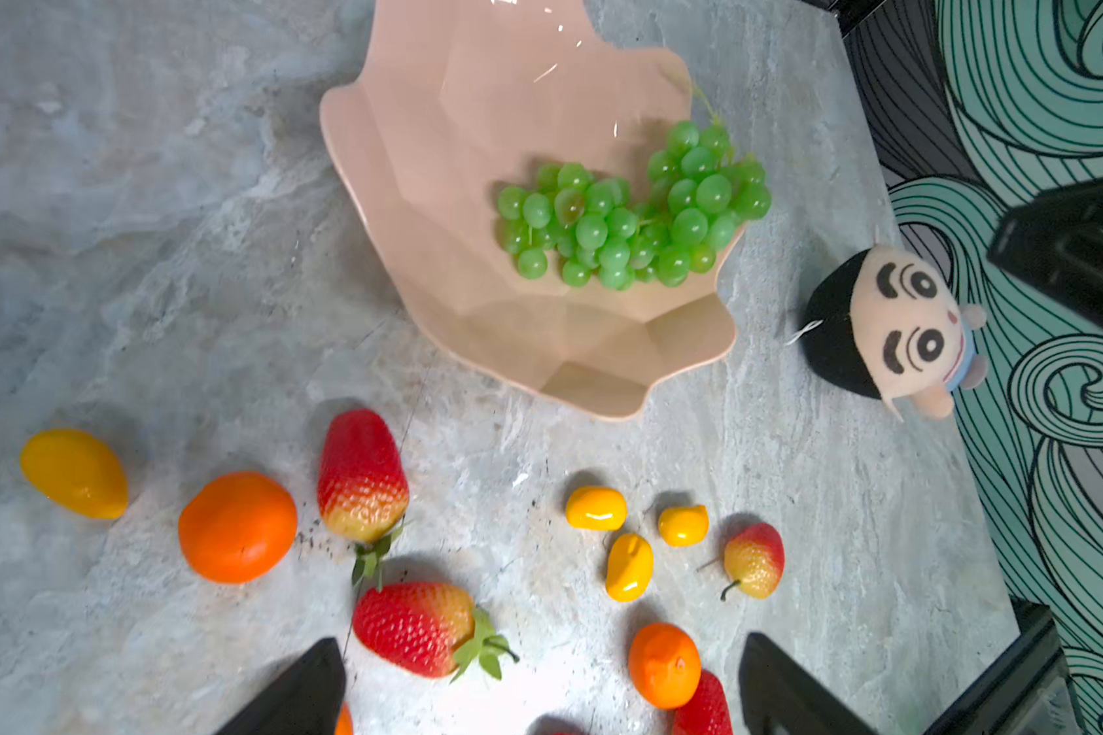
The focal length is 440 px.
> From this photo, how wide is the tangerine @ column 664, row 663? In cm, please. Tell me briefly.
Somewhere near 4.2 centimetres.
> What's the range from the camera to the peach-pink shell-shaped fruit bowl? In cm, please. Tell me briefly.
27.6 centimetres or so.
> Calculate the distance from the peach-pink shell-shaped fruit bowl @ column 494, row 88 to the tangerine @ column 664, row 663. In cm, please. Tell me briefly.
Roughly 34.1 centimetres in a straight line.
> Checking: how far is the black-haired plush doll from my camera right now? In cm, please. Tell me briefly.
33.1 centimetres from the camera.
